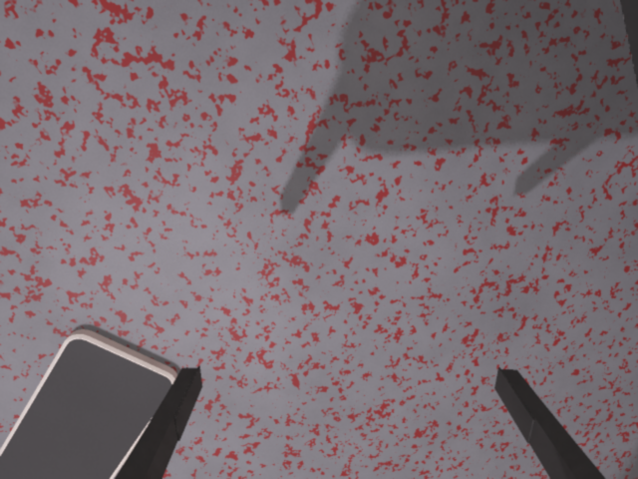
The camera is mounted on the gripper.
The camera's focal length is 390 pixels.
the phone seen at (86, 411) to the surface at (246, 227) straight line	151 mm
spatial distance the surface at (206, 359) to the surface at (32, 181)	137 mm
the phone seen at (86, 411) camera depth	235 mm
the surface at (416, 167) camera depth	218 mm
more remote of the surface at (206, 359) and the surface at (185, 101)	The surface at (206, 359)
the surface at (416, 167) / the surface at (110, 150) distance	162 mm
